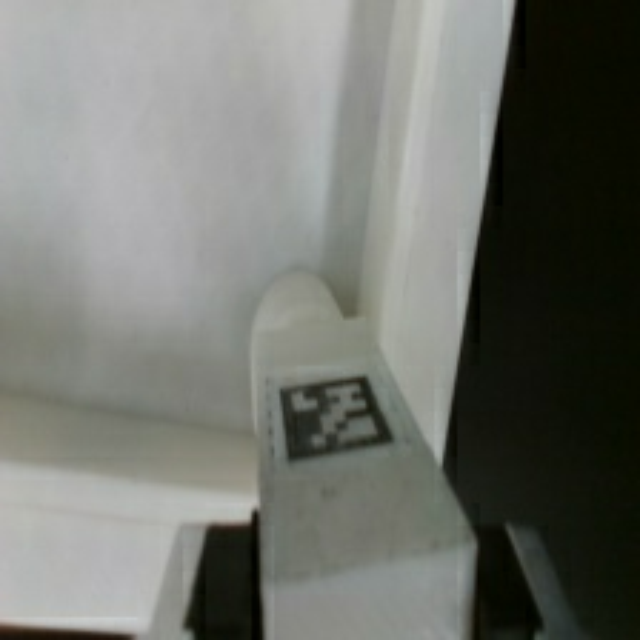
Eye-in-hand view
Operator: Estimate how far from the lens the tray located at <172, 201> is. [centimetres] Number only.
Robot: 14.0
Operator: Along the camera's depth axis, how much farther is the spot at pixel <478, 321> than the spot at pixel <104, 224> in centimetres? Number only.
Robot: 3.6
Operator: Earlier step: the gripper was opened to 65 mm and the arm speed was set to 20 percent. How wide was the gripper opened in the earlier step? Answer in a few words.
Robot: 65 mm
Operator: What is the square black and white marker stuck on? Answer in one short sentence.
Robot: The marker is on the pale gripper finger.
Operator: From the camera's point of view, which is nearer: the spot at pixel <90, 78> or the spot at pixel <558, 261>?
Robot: spot at pixel <90, 78>
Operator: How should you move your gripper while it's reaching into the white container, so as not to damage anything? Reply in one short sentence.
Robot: Move slowly and gently, without pressing hard against the container's walls or floor.
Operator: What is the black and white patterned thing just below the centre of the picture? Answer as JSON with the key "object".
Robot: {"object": "square fiducial marker"}
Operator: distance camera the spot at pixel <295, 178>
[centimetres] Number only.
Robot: 14.7
